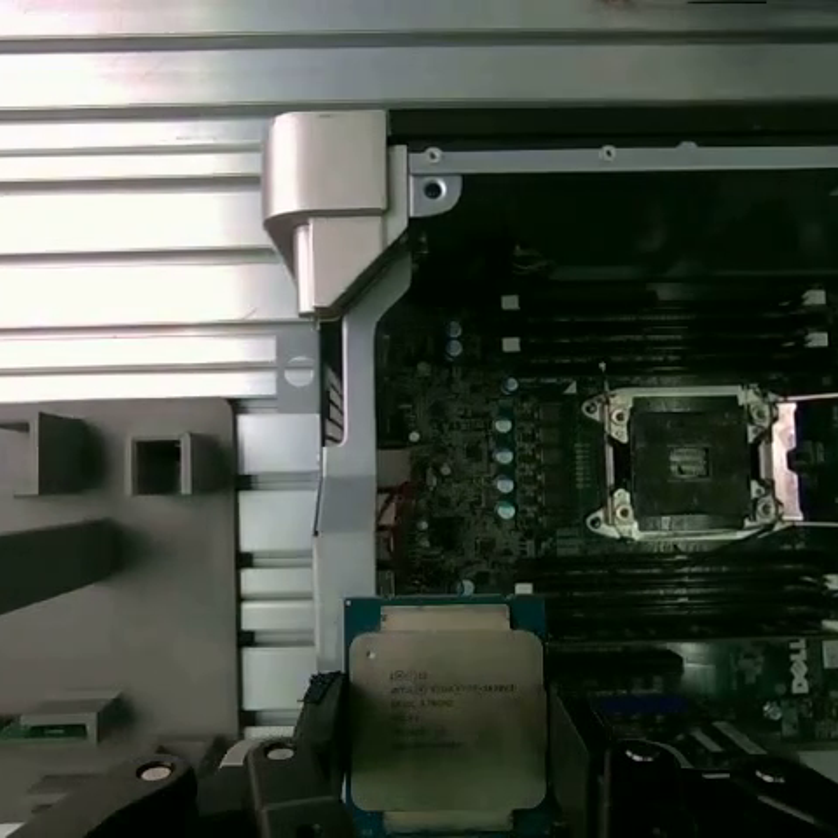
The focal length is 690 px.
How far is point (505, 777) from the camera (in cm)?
14.8
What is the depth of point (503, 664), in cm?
15.0
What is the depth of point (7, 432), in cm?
35.3
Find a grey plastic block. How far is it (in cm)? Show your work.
Pixel: (56, 440)
Endpoints: (30, 420), (41, 495)
Apparent size = √((41 - 30)² + (495 - 420)²) = 76 px
Physical size ≈ 3.5 cm
Distance from the camera = focal length · physical size / apparent size = 690 · 3.5 / 76 = 31.8 cm
